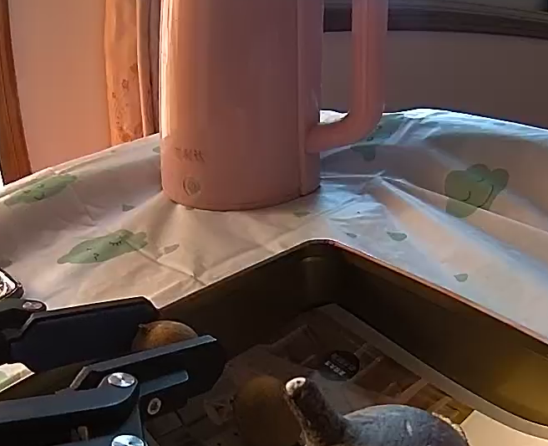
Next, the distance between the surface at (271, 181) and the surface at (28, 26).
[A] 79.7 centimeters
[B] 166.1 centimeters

A

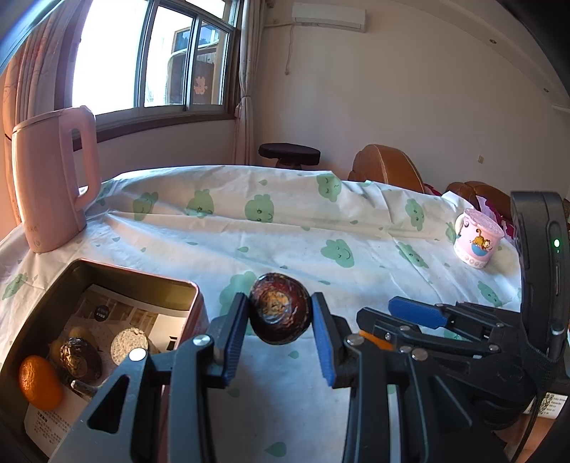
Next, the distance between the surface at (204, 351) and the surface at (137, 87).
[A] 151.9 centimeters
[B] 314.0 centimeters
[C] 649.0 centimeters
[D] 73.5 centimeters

A

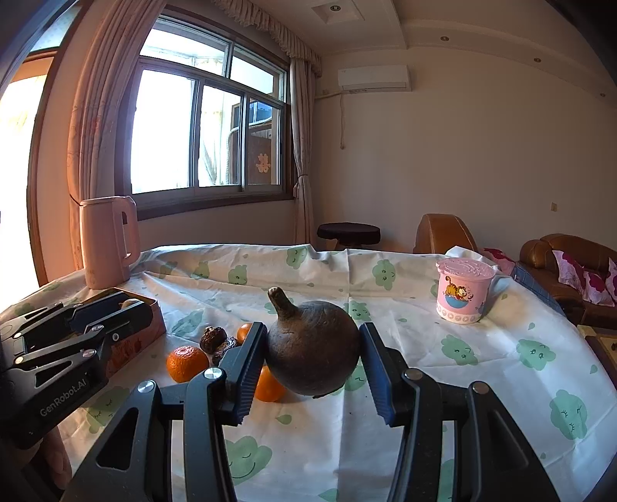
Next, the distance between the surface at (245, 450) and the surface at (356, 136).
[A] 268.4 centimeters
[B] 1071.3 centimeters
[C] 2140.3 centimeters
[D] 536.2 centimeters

A

